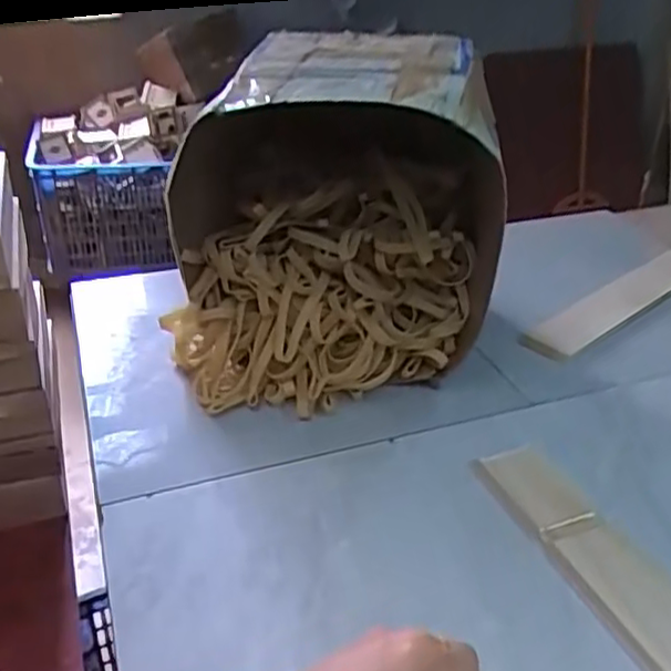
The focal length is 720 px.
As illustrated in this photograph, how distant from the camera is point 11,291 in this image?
72.1cm

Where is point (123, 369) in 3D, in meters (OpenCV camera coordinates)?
(-0.213, 0.034, 0.723)

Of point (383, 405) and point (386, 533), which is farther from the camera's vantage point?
point (383, 405)

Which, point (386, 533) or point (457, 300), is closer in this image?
point (386, 533)

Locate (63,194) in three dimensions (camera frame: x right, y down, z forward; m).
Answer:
(-0.683, -0.355, 1.806)

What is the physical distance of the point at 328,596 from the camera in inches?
19.61

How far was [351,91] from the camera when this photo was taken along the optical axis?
592mm

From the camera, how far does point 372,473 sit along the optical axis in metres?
0.604

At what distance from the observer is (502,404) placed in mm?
670

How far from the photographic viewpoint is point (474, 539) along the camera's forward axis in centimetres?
53.2

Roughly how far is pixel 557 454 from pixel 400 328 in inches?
7.68

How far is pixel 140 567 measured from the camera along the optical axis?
0.514 metres

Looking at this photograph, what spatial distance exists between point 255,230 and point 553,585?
1.367 ft

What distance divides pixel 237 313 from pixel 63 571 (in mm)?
415

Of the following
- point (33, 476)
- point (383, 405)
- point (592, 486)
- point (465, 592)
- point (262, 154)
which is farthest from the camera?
point (33, 476)

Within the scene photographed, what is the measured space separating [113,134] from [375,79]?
1.339 m

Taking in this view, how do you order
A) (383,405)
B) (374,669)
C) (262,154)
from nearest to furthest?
(374,669), (383,405), (262,154)

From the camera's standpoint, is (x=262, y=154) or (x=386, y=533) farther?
(x=262, y=154)

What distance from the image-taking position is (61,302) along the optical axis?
195.2 centimetres

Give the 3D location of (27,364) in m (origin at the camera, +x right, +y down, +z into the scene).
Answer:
(-0.332, 0.032, 0.774)

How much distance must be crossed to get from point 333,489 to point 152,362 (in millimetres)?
265

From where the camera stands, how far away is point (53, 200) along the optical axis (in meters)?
1.772

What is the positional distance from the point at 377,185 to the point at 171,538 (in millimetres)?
388
